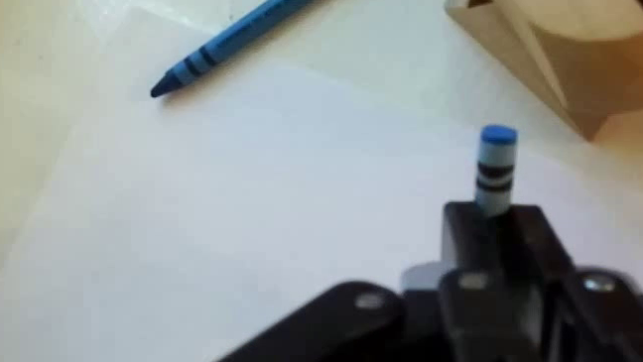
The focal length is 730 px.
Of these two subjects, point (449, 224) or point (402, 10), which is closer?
point (449, 224)

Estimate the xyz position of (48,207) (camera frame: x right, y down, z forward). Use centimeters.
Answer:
(-10.0, 1.0, 27.2)

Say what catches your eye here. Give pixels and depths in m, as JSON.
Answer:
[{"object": "paper", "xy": [116, 262], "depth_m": 0.255}, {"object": "blue crayon", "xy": [496, 166], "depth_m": 0.152}]

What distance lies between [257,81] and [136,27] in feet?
0.19

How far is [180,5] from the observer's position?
0.888 ft

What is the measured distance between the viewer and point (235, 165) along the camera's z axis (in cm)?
24.6

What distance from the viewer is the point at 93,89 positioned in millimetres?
277

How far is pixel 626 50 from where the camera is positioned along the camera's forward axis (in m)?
0.16

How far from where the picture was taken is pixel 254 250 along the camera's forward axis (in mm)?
236

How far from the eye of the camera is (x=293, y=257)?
230 mm

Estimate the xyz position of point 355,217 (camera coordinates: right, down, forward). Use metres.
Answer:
(0.011, 0.011, 0.225)

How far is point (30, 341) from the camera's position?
0.26m

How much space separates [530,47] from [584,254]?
59 millimetres

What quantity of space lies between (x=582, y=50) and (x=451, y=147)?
0.06 metres

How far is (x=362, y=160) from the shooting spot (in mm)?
229

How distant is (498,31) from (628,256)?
7.2cm

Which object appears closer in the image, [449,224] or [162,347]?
[449,224]

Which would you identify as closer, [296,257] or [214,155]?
[296,257]
